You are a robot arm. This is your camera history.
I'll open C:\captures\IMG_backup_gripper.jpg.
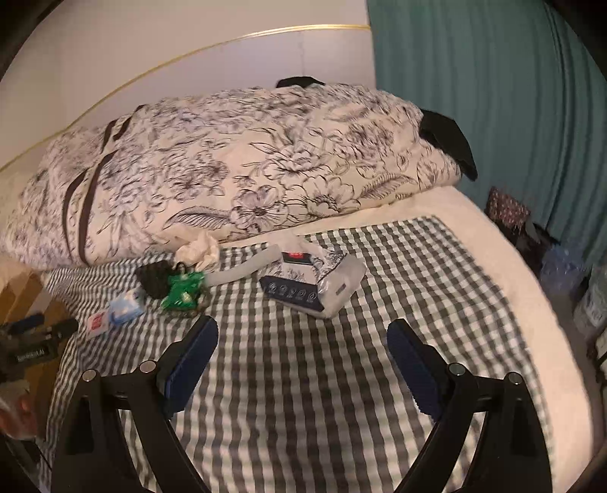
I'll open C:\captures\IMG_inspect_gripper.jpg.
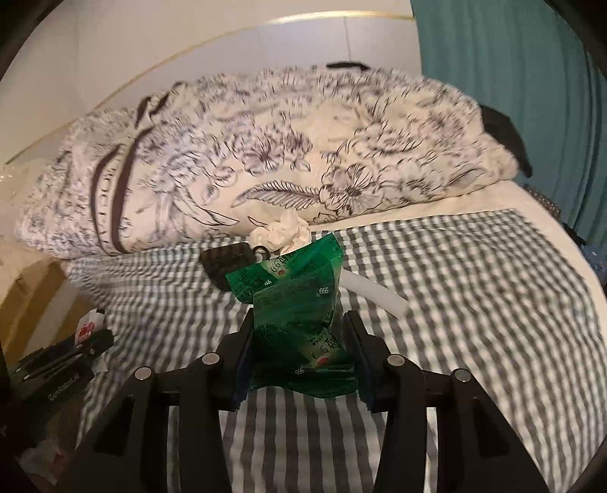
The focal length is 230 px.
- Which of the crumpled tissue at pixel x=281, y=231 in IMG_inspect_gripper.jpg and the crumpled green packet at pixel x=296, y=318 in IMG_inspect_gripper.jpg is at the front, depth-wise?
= crumpled green packet
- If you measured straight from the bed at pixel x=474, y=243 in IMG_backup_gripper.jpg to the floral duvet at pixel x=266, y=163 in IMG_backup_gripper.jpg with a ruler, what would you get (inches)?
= 15.7
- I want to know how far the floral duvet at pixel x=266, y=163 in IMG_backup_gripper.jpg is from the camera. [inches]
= 16.1
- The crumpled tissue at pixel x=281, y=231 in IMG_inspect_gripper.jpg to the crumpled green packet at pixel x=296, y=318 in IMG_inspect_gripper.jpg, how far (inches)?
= 8.7
